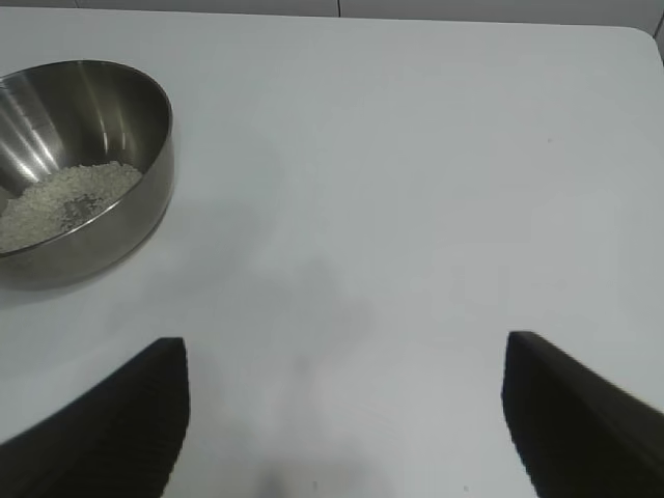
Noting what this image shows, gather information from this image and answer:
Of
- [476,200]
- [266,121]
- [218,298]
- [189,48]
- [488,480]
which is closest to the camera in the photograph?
[488,480]

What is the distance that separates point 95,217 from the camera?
0.354m

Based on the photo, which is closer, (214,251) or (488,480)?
(488,480)

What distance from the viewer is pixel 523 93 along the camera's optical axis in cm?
56.4

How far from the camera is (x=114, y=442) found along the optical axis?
8.6cm

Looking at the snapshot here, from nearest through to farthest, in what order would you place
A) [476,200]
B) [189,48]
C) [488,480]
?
[488,480], [476,200], [189,48]

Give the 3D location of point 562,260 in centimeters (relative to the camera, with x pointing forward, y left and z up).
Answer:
(41.6, -17.7, -1.8)

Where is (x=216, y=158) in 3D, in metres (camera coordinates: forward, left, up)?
(0.512, 0.114, 0.076)

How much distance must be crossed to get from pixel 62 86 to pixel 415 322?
382 millimetres

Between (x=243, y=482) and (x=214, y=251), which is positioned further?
(x=214, y=251)

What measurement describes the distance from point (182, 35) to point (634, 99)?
0.525 meters

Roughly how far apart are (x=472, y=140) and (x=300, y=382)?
11.58 inches

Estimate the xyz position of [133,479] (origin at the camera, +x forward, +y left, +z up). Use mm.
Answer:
(94, 35, -42)

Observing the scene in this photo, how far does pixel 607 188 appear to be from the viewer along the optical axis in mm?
467

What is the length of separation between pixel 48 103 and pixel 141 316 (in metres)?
0.238

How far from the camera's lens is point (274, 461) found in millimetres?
323

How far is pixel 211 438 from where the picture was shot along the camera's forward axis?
13.11 inches

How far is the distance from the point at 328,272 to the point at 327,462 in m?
0.143

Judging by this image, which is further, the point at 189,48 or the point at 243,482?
the point at 189,48

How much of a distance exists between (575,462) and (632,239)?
391 millimetres

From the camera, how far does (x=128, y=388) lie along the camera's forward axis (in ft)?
0.310

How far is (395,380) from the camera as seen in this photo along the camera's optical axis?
0.354 meters

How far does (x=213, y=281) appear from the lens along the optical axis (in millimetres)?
414
